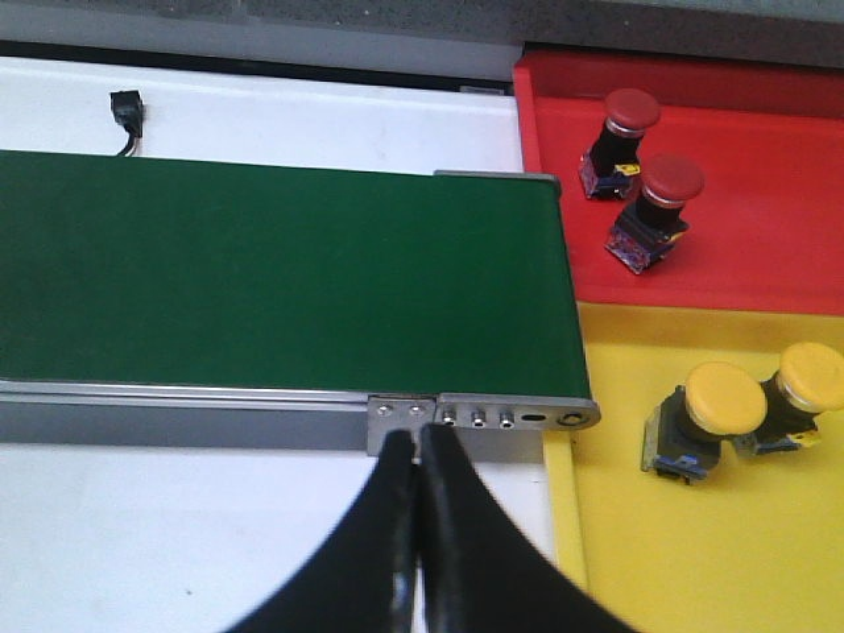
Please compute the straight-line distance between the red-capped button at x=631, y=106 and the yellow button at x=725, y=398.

8in

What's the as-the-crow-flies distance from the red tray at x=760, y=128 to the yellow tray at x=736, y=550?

14in

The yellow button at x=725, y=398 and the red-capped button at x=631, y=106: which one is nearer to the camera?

the yellow button

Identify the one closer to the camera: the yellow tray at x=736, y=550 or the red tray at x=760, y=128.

the yellow tray

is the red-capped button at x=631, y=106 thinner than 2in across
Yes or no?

yes

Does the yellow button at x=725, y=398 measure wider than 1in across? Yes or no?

yes

